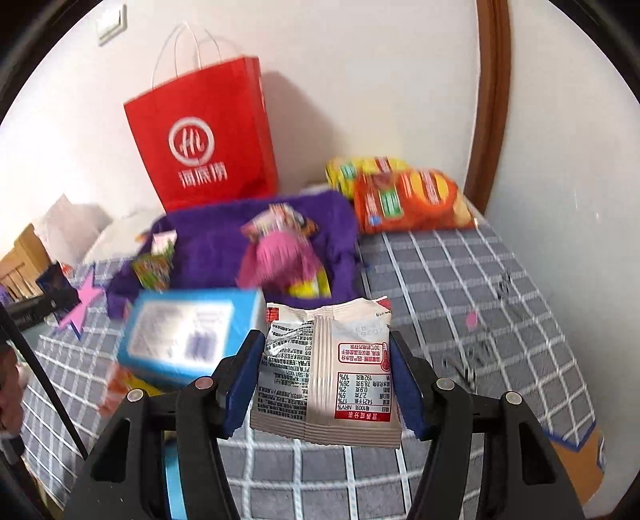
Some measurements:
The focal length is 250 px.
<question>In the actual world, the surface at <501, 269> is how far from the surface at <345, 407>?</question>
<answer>32.2 cm</answer>
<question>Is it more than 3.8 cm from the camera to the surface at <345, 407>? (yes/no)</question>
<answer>yes</answer>
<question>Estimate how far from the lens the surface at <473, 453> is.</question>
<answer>14.0 cm</answer>
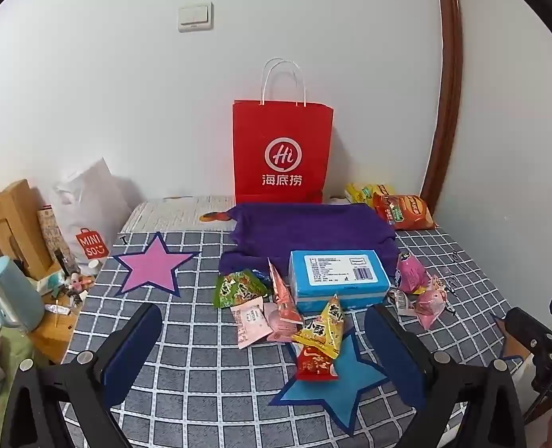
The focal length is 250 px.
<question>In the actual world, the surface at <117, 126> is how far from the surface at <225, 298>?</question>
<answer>55.2 cm</answer>
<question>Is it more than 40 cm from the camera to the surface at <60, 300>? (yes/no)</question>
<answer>yes</answer>
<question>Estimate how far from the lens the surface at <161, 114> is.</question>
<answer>54.3 cm</answer>
